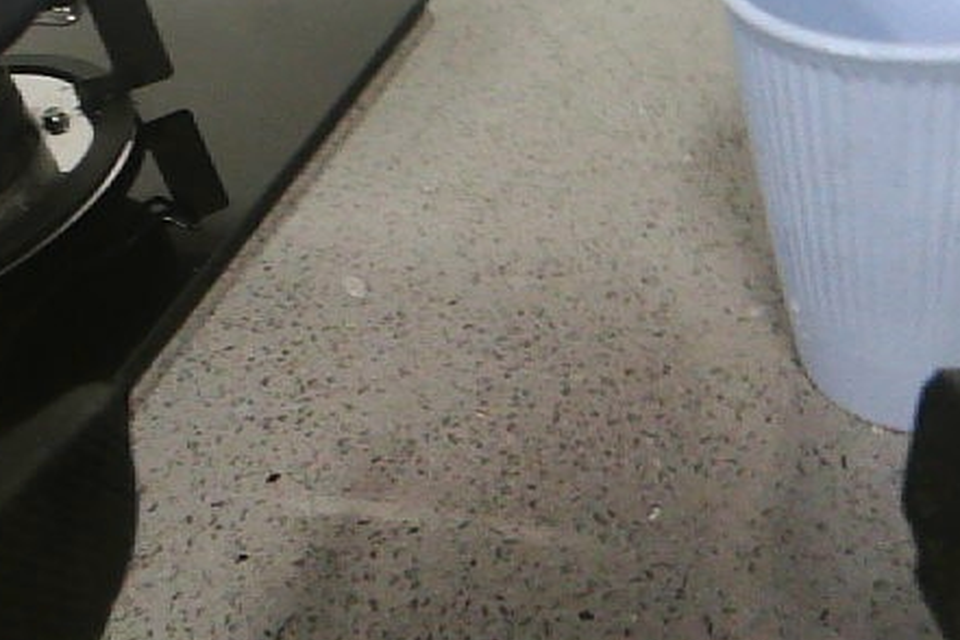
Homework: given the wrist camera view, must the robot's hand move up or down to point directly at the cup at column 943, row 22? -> up
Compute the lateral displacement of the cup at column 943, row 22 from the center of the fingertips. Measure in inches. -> 3.6 to the right
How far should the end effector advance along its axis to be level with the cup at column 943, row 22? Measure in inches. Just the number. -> 5.2
